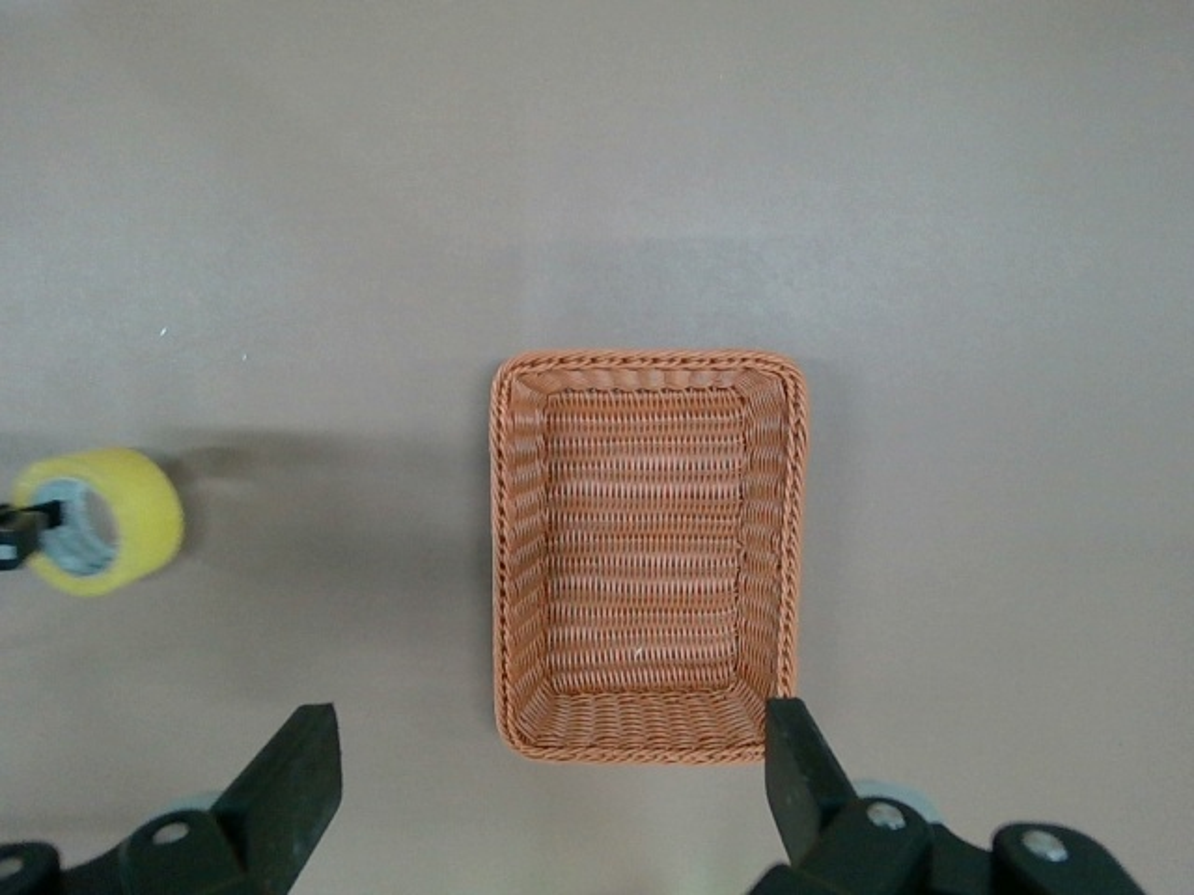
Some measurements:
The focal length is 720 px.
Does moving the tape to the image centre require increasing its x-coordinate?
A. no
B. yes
B. yes

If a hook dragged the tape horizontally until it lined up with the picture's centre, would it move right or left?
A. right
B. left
A. right

